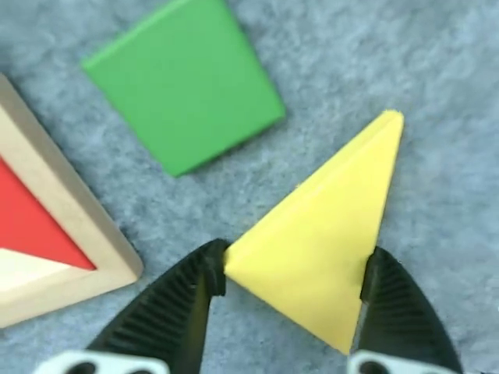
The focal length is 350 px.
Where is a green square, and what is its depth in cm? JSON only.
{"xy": [183, 82], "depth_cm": 8.2}
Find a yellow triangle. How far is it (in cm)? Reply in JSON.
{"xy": [320, 250], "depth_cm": 10.7}
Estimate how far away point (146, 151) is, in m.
0.101
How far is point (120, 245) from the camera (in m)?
0.111
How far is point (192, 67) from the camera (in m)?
0.080
